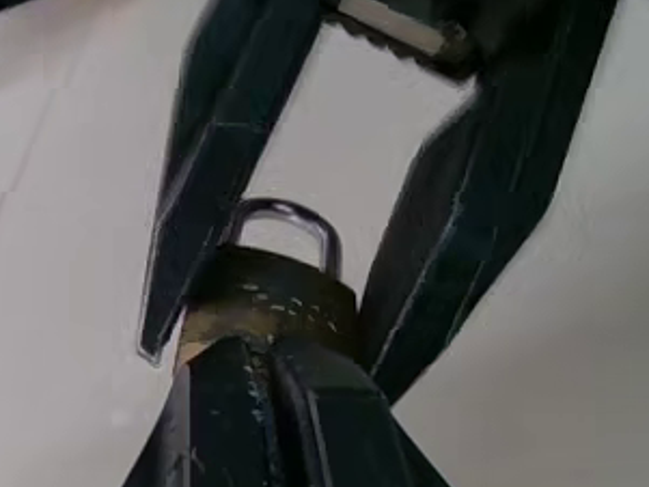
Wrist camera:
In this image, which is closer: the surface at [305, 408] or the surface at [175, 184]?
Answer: In the comparison between the surface at [305, 408] and the surface at [175, 184], the closer to the camera is the surface at [305, 408].
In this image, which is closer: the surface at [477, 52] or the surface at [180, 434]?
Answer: In the comparison between the surface at [477, 52] and the surface at [180, 434], the closer to the camera is the surface at [180, 434].
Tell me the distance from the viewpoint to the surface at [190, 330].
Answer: In camera coordinates, the surface at [190, 330] has a depth of 105 millimeters.
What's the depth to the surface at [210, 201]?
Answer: Along the camera's viewing axis, the surface at [210, 201] is 111 millimeters out.
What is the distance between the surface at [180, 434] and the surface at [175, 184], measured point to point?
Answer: The distance from the surface at [180, 434] to the surface at [175, 184] is 50 millimeters.
